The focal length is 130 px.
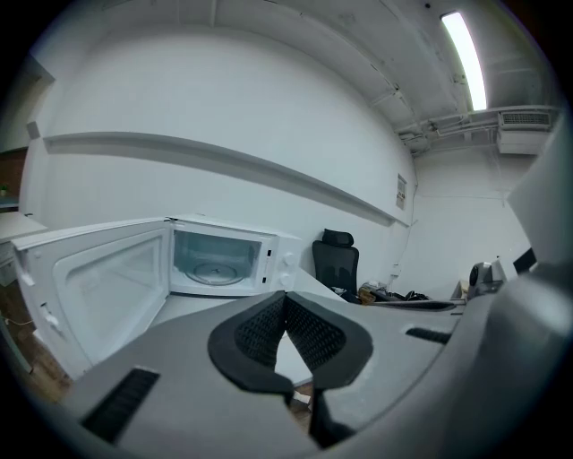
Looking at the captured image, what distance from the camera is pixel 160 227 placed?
260mm

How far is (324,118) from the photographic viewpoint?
1.090 m

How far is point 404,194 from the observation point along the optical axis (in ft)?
6.421

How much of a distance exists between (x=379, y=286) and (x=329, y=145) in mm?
1997

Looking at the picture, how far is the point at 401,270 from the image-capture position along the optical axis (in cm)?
217.5

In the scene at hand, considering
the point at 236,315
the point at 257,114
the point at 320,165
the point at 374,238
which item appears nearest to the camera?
the point at 236,315

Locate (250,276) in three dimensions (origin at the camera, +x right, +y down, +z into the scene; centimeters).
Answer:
(-14.5, 19.6, 51.9)

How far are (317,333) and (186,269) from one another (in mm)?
556

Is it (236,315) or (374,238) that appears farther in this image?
(374,238)

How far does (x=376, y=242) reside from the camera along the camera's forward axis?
186.7cm

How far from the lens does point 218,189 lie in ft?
3.124

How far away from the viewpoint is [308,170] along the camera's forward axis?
1.079 metres

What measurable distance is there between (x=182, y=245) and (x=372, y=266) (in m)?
2.354

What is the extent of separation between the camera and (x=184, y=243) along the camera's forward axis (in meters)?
0.514

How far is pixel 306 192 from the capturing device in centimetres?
126.2

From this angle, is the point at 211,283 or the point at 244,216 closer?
the point at 211,283

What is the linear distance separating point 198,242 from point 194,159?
702mm

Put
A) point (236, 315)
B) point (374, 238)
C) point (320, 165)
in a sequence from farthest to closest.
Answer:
point (374, 238) > point (320, 165) > point (236, 315)

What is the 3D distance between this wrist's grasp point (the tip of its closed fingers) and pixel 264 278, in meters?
0.382

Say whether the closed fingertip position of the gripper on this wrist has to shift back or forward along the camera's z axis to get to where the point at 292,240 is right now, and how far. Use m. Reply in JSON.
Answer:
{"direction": "forward", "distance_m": 0.337}

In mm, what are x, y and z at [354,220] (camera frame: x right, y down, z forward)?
(850, -99, 1585)

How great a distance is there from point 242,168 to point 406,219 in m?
2.857

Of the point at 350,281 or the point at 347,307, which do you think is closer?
the point at 347,307

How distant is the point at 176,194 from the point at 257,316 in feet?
3.714

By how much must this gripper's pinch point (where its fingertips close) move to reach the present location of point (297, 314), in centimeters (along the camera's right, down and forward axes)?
(0.0, 0.8, -2.4)

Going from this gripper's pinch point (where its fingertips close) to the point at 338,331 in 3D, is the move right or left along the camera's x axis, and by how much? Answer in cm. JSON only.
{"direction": "right", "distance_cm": 1.7}

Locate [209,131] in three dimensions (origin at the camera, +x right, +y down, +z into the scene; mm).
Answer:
(-523, -658, 731)
